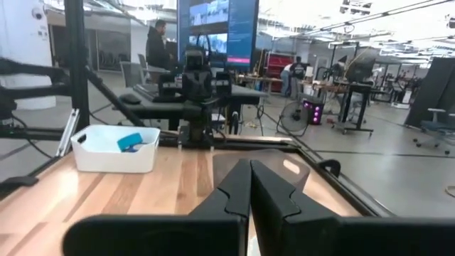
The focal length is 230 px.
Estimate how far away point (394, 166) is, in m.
3.22
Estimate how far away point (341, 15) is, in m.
5.14
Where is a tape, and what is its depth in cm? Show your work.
Location: (129, 143)
Opposite edges: (119, 147), (141, 138)
Apparent size = √((141 - 119)² + (147 - 138)²) = 24 px
True size ≈ 6.0 cm
Depth = focal length × true size / apparent size = 230 × 6.0 / 24 = 57.5 cm
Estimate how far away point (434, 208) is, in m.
2.25
